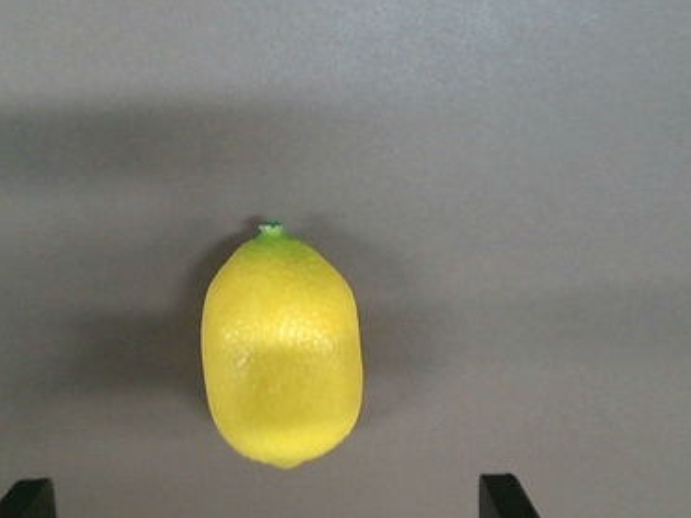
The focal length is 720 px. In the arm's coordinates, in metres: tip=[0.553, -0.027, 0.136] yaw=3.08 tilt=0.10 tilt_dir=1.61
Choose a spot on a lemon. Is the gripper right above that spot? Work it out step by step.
Lemon: at (281, 336)
Where the gripper would land: (279, 357)
Gap right in the picture ≈ 0.002 m
Gap up in the picture ≈ 0.006 m
Picture right, in the arm's axes = (cos(yaw), sin(yaw)) = (cos(3.08), sin(3.08)) = (-0.998, 0.062)
Picture up, in the arm's axes = (-sin(yaw), cos(yaw)) = (-0.062, -0.998)
Move = gap right × picture right + gap up × picture up = 0.002 × (-0.998, 0.062) + 0.006 × (-0.062, -0.998) = (-0.002, -0.006) m
New position = tip + move = (0.553, -0.027) + (-0.002, -0.006) = (0.551, -0.033) m
Distance to move = √((-0.002)² + (-0.006)²) = 0.006 m
Lined up (within 0.02 m)? 0.006 < 0.02, so yes
